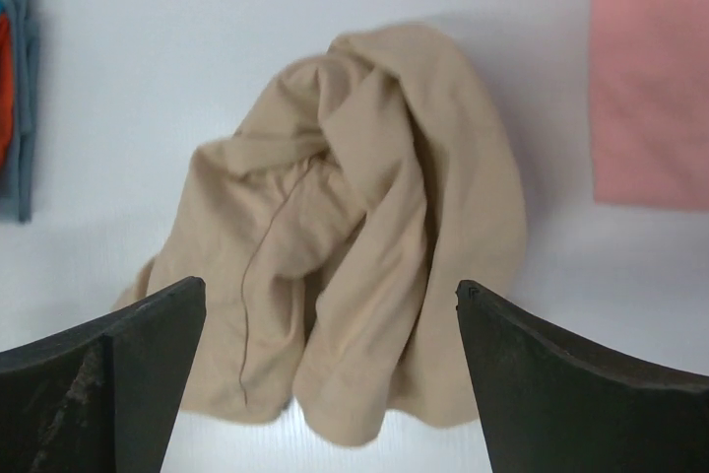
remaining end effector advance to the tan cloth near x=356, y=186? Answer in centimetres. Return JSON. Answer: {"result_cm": 12.3}
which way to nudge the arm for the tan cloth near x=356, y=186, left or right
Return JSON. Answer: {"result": "right"}
